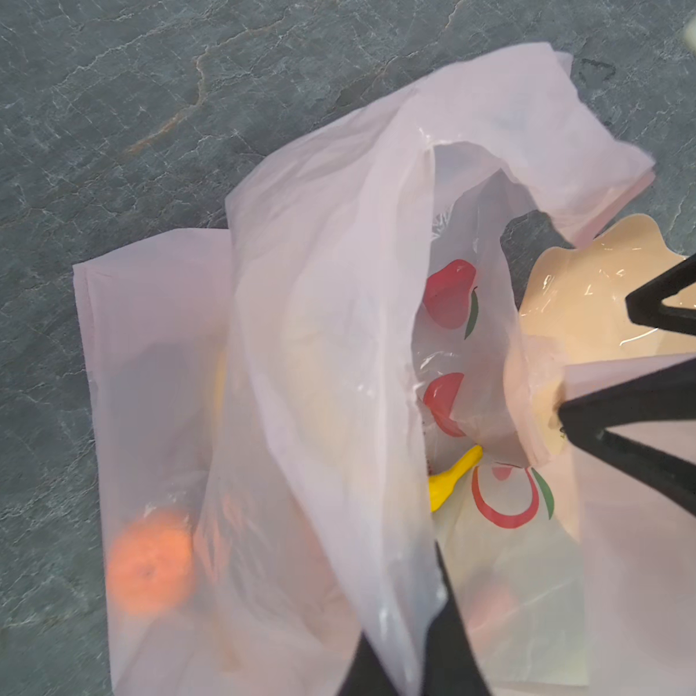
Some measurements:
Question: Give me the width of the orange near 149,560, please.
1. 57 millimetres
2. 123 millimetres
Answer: 1

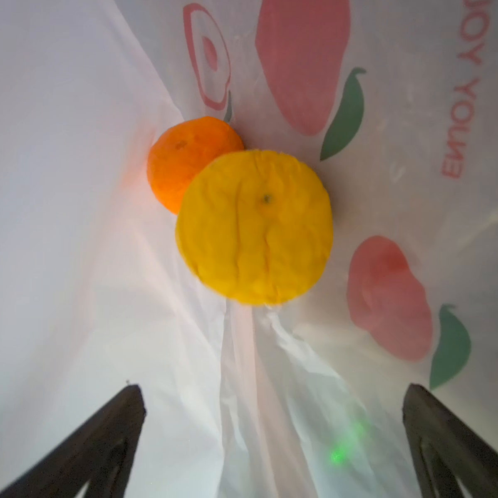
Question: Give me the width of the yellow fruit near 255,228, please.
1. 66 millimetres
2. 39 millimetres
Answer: 1

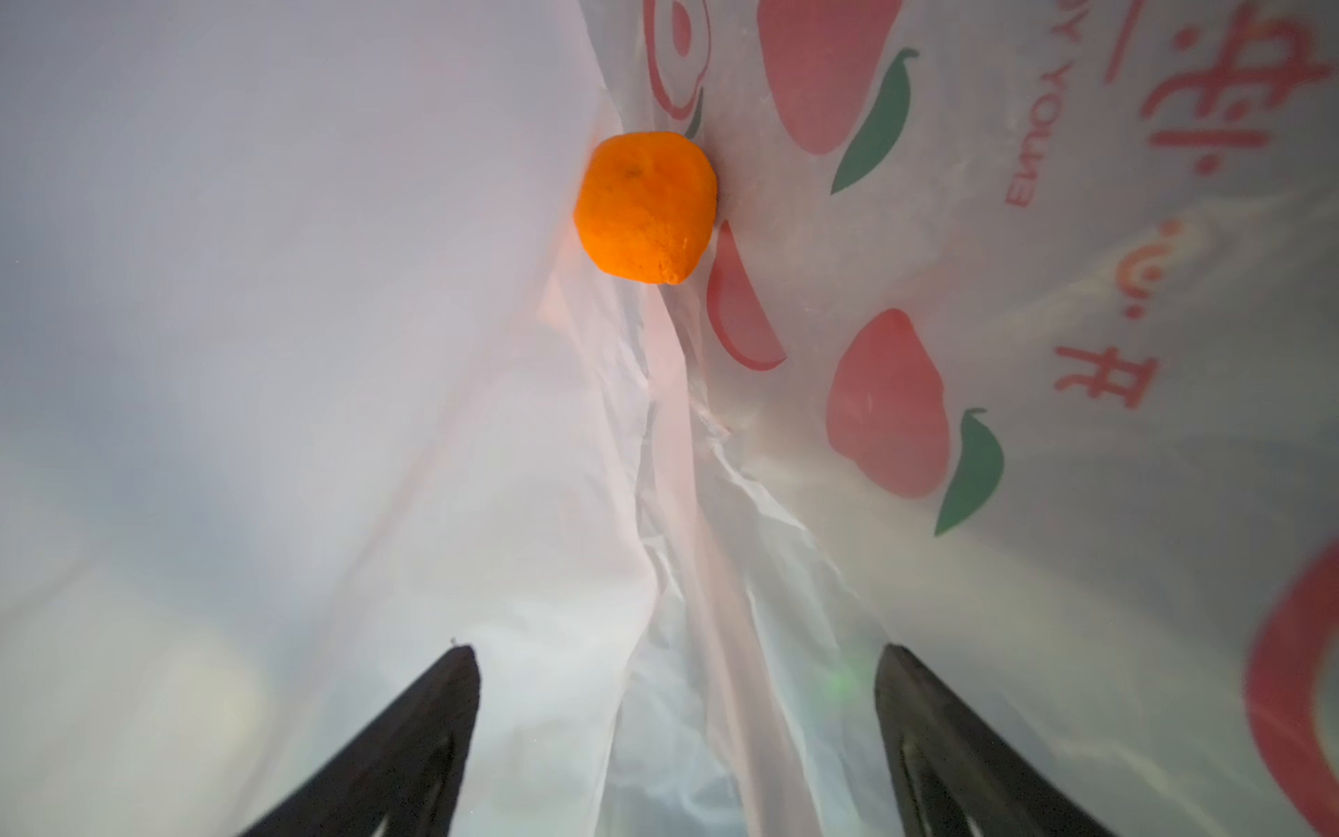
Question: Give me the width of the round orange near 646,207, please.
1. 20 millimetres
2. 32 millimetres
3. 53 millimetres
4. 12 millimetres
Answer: 3

